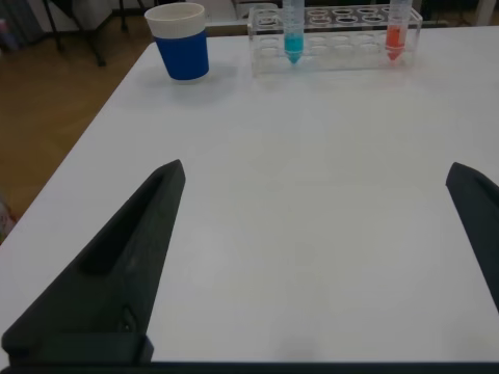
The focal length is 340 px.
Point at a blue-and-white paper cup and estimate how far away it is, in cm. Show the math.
Location: (178, 53)
Edges: (157, 43), (204, 40)
Apparent size = sqrt((204 - 157)^2 + (43 - 40)^2) = 47 px
Physical size ≈ 6.2 cm
Distance from the camera = focal length * physical size / apparent size = 340 * 6.2 / 47 = 44.9 cm
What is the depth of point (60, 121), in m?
1.781
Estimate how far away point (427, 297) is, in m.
0.240
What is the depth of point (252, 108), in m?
0.432
